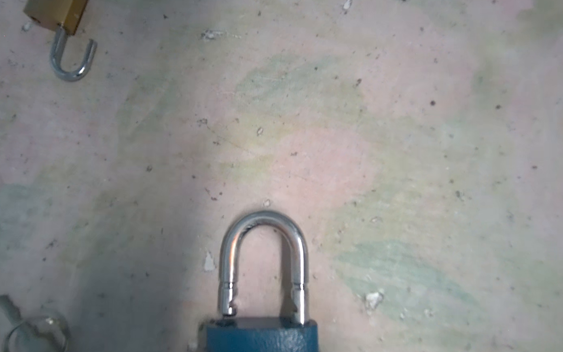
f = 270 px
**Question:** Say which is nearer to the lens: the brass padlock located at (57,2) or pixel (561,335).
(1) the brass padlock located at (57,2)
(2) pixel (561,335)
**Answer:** 2

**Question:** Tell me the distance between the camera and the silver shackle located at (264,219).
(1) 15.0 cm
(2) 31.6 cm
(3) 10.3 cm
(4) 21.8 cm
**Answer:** 3

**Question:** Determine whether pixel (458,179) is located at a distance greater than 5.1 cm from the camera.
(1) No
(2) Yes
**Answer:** 2

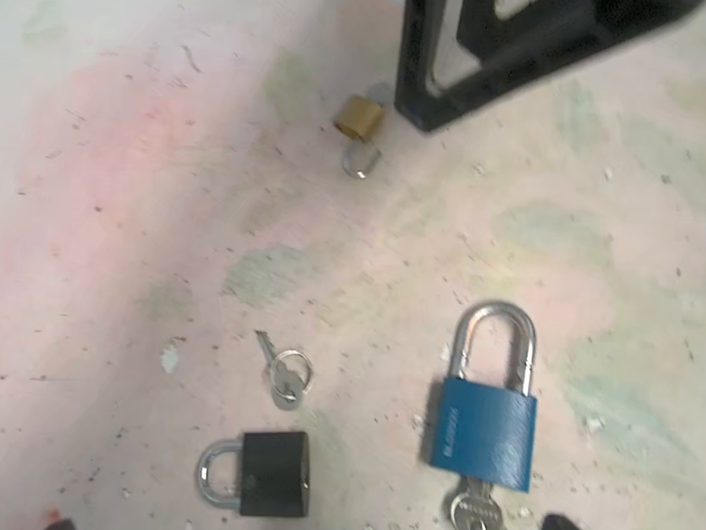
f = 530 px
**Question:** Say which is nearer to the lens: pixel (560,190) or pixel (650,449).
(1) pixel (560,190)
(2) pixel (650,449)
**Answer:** 2

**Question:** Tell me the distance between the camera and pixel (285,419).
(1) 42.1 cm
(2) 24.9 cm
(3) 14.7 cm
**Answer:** 2

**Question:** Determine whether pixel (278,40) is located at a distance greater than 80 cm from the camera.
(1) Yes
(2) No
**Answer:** 2

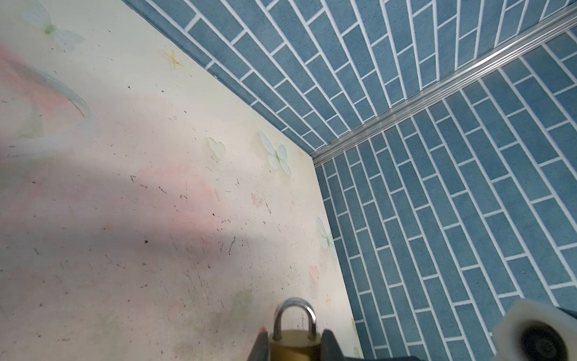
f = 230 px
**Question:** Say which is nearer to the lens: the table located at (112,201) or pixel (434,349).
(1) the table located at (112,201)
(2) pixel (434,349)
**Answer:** 1

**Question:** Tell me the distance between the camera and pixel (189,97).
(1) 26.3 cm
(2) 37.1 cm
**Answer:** 2

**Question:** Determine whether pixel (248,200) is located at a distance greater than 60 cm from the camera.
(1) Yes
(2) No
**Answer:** 2

